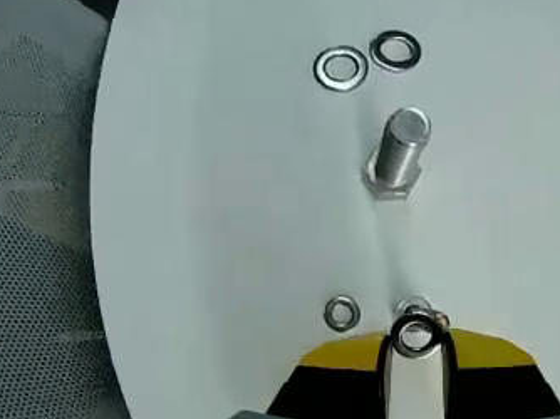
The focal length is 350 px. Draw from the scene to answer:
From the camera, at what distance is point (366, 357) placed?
0.281 ft

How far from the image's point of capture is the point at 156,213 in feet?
0.688

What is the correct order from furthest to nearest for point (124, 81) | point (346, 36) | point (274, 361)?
point (124, 81)
point (346, 36)
point (274, 361)

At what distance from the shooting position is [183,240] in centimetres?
20.3

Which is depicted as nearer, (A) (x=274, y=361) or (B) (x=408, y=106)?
(A) (x=274, y=361)

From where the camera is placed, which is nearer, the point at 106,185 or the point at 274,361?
the point at 274,361

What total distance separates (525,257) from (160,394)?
232 millimetres

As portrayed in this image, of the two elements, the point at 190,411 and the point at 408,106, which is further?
the point at 408,106

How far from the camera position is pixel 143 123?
0.749 feet

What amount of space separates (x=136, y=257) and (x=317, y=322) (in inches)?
4.51

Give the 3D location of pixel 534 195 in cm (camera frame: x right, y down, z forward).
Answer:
(15.1, -0.6, 17.3)

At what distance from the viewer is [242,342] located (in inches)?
7.23

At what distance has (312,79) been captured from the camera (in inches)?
8.46

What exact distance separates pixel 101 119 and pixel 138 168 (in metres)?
0.060

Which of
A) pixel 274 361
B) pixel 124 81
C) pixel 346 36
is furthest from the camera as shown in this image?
pixel 124 81

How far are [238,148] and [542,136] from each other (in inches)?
7.72

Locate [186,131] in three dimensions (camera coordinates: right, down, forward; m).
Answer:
(-0.062, -0.047, 0.220)

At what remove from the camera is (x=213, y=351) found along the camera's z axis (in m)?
0.185

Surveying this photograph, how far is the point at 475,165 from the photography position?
0.604ft

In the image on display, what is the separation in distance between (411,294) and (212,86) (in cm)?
17.8

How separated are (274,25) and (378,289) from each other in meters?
0.190

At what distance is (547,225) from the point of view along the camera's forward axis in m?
0.167

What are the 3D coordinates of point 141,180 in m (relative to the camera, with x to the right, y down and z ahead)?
(-0.091, -0.016, 0.217)
